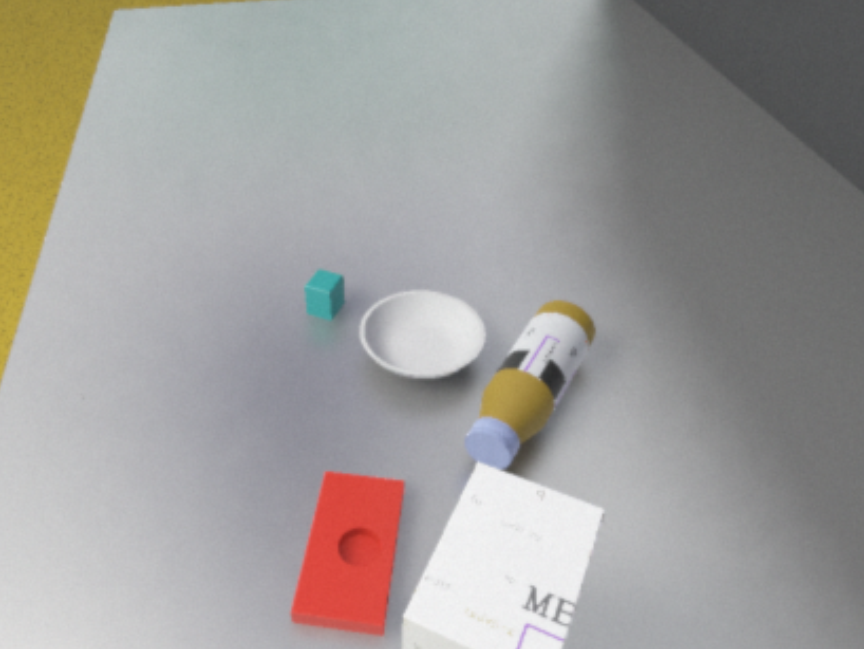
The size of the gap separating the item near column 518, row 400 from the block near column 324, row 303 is 13.7 centimetres.
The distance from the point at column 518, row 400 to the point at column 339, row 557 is 14.1 centimetres.
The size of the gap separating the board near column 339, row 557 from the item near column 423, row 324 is 7.8 centimetres.
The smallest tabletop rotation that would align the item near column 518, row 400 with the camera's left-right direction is 62 deg.
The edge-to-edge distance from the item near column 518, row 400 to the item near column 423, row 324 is 1.9 centimetres.
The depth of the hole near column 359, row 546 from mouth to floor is 0.8 centimetres.
